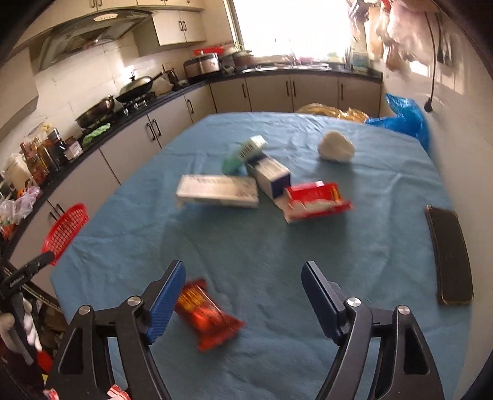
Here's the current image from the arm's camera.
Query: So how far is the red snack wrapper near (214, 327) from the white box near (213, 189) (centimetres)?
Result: 18.0 cm
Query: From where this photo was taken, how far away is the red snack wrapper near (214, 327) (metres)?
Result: Roughly 0.140 m.
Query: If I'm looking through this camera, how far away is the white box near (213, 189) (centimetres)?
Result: 26.2 cm, roughly.
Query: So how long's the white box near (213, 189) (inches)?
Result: I'd say 4.5 in.
